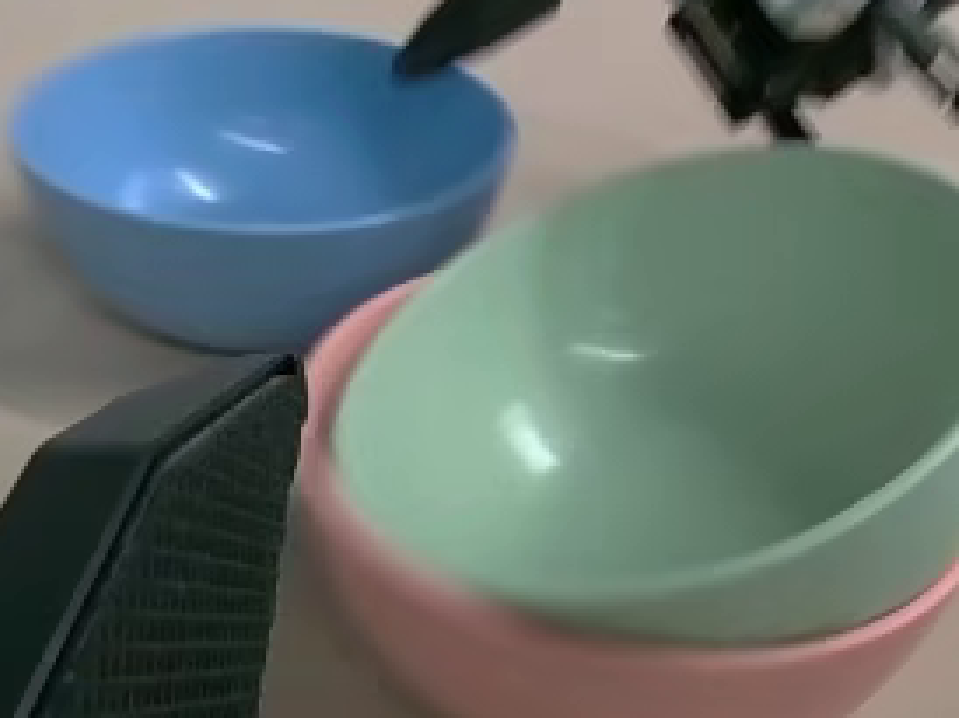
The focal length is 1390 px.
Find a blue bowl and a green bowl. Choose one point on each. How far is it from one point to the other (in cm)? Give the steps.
Blue bowl: at (239, 183), depth ≈ 42.1 cm
Green bowl: at (708, 408), depth ≈ 31.0 cm
Offset in the image plane ≈ 14.6 cm
Depth offset = 42.1 − 31.0 = 11.1 cm
Total distance = √(offset in the image plane² + depth offset²) = √(14.6² + 11.1²) = 18.3 cm
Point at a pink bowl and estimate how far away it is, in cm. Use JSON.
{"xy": [582, 705], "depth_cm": 21.4}
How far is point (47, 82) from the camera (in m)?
0.392
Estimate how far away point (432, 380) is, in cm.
29.4
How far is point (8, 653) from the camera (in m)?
0.062
